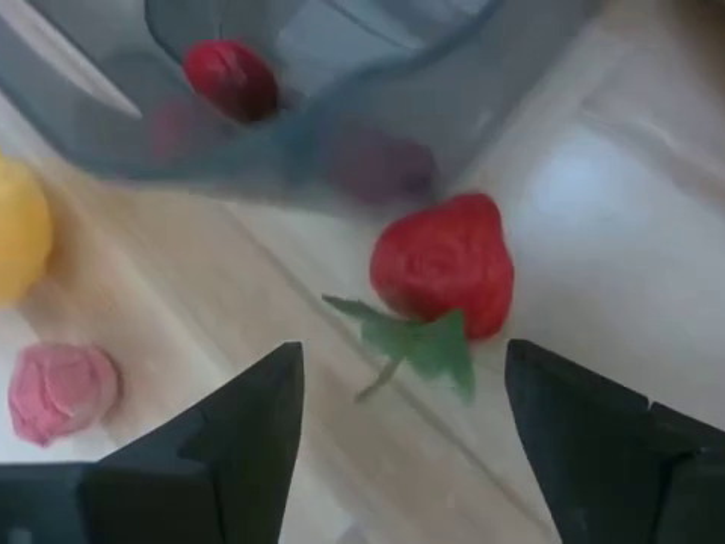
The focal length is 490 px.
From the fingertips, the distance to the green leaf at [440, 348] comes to 1 cm.
